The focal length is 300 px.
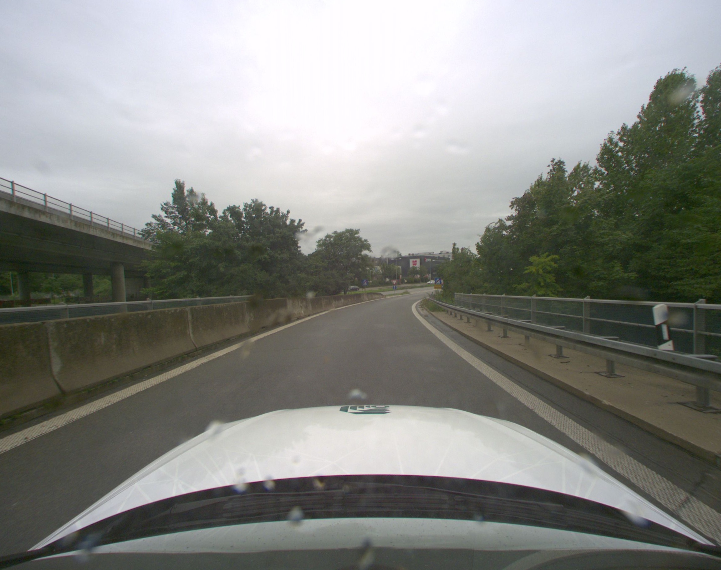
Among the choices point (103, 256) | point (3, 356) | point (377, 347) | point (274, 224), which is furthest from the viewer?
point (103, 256)

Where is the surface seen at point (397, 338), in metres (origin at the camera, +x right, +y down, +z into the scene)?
(1.15, 1.63, 9.40)

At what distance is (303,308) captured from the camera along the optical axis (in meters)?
16.6

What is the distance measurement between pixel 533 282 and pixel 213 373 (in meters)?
13.2

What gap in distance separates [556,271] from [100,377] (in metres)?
15.9

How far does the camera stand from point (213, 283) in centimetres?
1738

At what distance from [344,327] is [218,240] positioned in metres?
9.81

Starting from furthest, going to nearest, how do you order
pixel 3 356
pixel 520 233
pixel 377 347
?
pixel 520 233 > pixel 377 347 > pixel 3 356

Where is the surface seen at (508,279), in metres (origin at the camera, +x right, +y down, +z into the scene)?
(7.32, -0.24, 15.10)

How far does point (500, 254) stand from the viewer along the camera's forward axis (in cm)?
1503

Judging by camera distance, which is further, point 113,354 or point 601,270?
point 601,270

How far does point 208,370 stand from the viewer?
19.0 ft

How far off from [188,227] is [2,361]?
18.7 meters

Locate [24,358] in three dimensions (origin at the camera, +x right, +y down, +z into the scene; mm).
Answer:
(-4101, 883, 3693)

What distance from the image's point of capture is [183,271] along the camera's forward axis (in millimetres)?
17453

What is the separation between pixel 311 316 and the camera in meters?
16.2

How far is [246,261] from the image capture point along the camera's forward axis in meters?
17.3

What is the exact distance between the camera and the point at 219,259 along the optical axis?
16811 mm

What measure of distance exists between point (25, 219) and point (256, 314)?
17127 mm

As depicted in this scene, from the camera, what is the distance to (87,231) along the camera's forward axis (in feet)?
73.6

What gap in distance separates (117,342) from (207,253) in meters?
11.3

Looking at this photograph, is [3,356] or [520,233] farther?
[520,233]

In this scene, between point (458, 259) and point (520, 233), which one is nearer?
point (520, 233)
